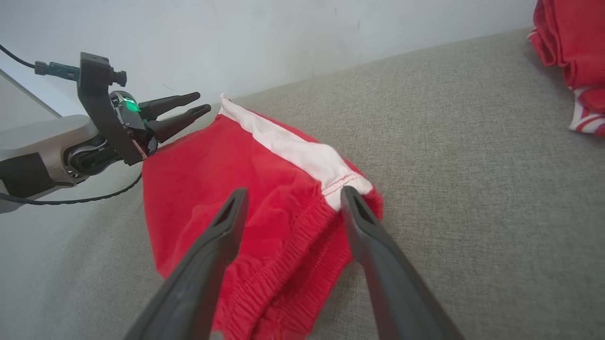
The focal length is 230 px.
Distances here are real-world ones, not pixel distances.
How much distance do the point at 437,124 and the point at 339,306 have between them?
15.3 centimetres

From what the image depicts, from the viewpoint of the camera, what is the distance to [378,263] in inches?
2.80

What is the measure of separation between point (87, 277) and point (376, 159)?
0.35 metres

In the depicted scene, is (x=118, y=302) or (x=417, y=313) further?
(x=118, y=302)

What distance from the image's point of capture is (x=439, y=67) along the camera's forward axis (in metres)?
0.22

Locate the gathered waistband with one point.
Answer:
[288, 246]

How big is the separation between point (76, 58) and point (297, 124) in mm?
742

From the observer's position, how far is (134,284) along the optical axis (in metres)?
0.23

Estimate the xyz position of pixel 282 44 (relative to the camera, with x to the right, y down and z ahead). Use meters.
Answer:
(-0.042, -0.283, 0.454)

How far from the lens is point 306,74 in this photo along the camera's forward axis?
0.49 metres

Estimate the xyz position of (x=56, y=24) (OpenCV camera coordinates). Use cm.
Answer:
(-60.3, -39.7, 52.1)

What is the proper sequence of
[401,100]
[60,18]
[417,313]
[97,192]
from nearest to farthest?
1. [417,313]
2. [401,100]
3. [97,192]
4. [60,18]

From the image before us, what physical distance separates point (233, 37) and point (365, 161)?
1.444ft

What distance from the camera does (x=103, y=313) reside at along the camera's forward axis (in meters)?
0.23

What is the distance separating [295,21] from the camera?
16.33 inches

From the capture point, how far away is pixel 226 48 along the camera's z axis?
488 mm

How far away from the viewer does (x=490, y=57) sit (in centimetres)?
20.1
